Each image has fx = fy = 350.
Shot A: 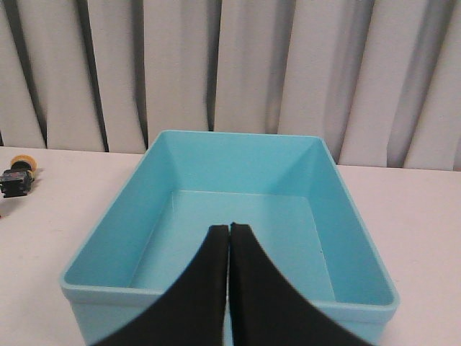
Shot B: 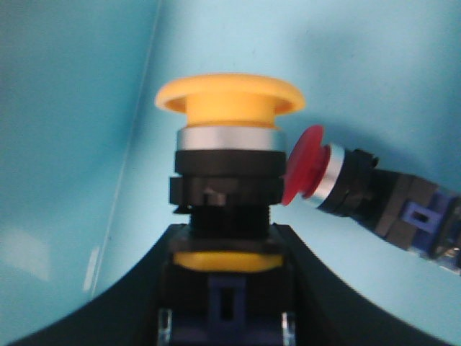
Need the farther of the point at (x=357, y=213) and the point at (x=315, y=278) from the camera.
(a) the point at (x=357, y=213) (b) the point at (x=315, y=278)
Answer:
a
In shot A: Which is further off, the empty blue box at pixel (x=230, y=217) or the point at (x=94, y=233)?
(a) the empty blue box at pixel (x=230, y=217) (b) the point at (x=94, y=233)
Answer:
a
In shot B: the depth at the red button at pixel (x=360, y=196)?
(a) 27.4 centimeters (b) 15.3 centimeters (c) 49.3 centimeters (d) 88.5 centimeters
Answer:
b
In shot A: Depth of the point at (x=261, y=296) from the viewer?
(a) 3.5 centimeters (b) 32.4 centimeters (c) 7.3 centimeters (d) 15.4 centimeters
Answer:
c
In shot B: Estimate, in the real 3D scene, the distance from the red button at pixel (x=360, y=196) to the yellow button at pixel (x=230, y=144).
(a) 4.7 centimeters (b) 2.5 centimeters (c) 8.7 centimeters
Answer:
c
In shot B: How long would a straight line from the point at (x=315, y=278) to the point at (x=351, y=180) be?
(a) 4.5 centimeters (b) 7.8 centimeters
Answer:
b
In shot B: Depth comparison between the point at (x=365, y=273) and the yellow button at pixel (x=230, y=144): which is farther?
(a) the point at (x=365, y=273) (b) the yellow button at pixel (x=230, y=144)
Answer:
a
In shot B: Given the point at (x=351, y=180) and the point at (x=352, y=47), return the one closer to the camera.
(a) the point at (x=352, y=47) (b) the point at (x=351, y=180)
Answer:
b
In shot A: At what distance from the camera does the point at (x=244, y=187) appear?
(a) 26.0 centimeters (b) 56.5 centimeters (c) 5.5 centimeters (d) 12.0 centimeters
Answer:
b
